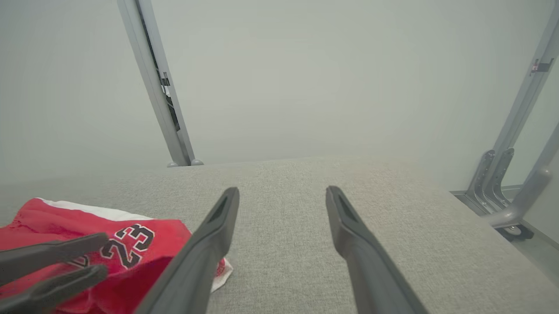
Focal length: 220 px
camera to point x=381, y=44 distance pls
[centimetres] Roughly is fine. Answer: Around 53 centimetres.
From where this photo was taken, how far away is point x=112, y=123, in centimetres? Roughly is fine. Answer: That's 62 centimetres.
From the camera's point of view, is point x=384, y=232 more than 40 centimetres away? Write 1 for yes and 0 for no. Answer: 0
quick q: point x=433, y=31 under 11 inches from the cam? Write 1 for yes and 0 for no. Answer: 0
